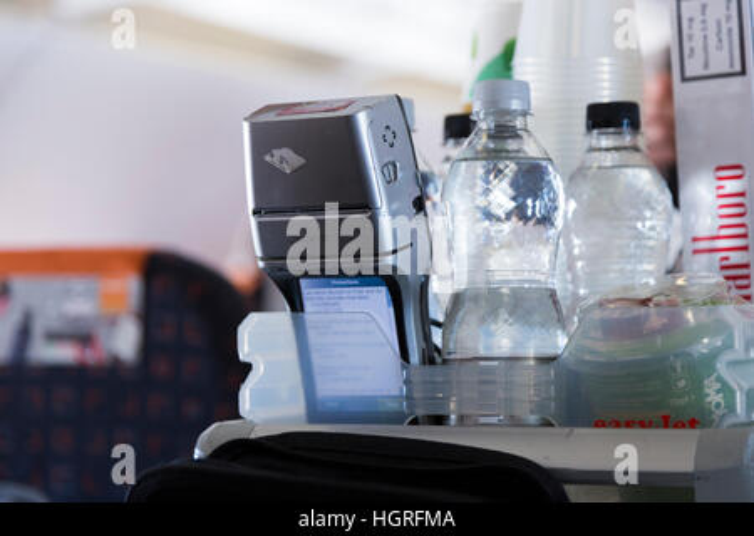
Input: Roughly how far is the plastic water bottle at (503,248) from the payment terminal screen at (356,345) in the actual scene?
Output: Roughly 12.5 centimetres.
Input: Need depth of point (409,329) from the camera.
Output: Roughly 80.7 centimetres.
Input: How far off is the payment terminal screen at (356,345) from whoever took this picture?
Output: Roughly 81.1 centimetres.
